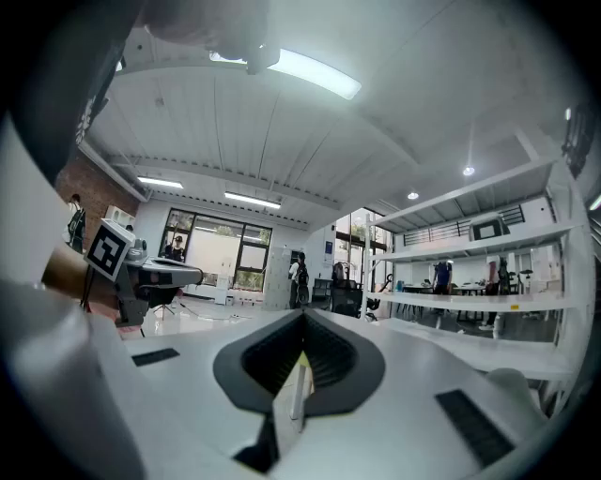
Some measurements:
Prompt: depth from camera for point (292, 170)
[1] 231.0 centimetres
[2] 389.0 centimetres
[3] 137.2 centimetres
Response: [1] 231.0 centimetres

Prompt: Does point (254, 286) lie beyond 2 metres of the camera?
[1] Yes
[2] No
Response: [1] Yes

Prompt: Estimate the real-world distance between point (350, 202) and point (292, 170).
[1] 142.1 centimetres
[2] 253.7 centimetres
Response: [1] 142.1 centimetres

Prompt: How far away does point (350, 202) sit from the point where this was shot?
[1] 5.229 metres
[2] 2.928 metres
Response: [2] 2.928 metres

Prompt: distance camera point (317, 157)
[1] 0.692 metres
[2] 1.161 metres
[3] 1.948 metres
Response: [3] 1.948 metres

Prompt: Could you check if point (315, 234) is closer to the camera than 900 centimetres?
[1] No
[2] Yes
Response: [2] Yes

